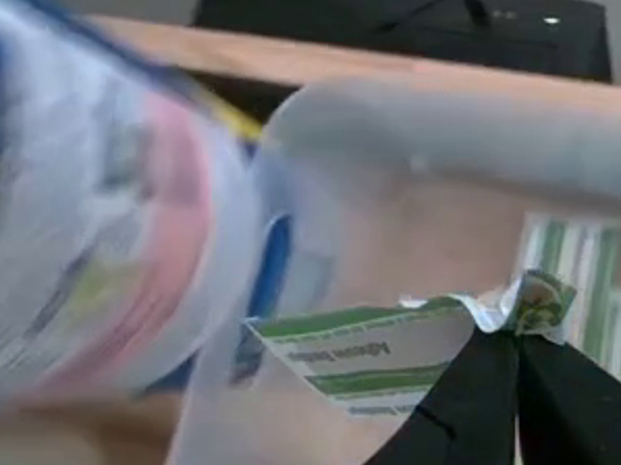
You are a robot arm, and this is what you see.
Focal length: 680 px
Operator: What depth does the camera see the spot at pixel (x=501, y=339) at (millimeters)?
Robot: approx. 94 millimeters
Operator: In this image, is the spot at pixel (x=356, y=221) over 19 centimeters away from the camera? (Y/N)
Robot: Y
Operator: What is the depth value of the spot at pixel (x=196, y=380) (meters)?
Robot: approx. 0.205 meters
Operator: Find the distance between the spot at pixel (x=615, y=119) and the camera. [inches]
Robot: approx. 8.1 inches
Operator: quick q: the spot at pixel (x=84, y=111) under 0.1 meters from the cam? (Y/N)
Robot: N
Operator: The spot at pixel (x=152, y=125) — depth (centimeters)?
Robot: approx. 17.8 centimeters
